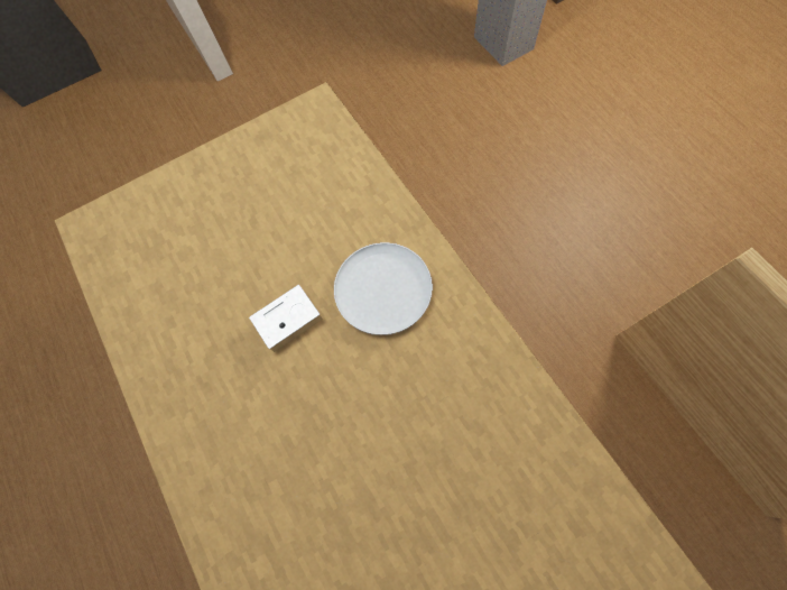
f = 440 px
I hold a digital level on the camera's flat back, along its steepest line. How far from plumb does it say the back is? 69°
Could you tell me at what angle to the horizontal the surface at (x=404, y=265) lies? 1°
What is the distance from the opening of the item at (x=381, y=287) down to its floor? 0.7 inches
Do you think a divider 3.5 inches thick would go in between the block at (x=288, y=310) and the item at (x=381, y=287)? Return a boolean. False
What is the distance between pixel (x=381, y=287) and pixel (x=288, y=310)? 9.5 inches
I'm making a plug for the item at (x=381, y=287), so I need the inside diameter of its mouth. 9.8 inches
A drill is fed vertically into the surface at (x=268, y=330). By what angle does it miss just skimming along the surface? 90°
